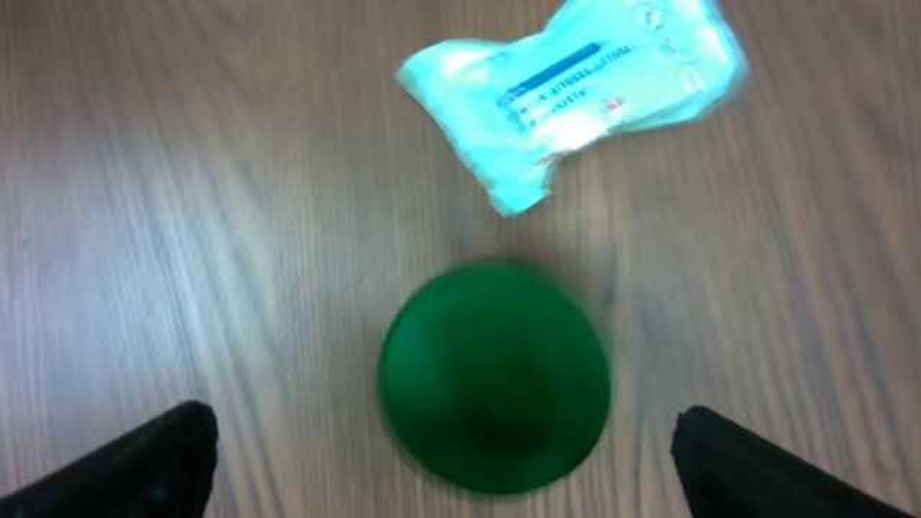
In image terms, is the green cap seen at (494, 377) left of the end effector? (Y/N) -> N
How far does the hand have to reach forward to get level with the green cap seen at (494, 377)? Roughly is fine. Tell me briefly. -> Approx. 30 mm.
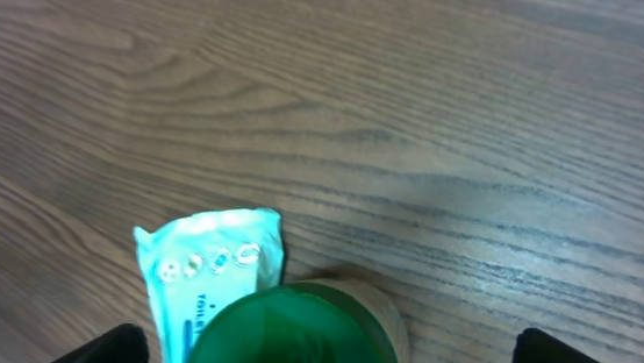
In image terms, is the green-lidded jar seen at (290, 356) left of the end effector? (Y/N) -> Y
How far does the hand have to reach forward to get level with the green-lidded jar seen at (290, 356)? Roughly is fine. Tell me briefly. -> Approx. 10 mm.
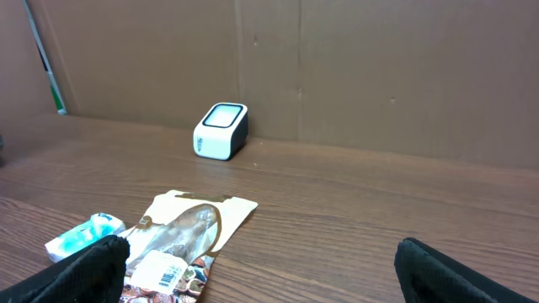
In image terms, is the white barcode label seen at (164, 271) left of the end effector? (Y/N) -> Y
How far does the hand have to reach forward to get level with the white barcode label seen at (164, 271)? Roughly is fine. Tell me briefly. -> Approx. 128 mm.
